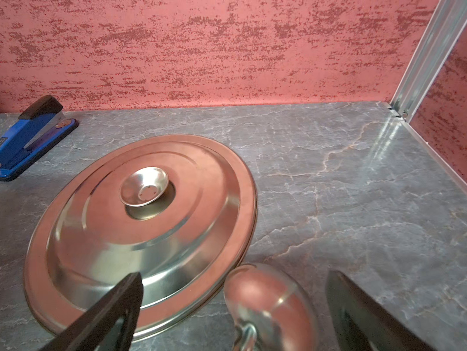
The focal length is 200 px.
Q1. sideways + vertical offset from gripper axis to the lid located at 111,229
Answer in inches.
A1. left by 5.1 in and down by 2.2 in

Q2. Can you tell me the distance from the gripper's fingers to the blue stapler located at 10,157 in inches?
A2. 15.7 in

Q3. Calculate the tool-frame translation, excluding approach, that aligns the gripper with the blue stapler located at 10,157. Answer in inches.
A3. left by 13.3 in and down by 1.1 in

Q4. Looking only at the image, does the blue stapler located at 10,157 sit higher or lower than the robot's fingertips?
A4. higher

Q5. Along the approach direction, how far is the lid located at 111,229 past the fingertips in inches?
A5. 3.8 in

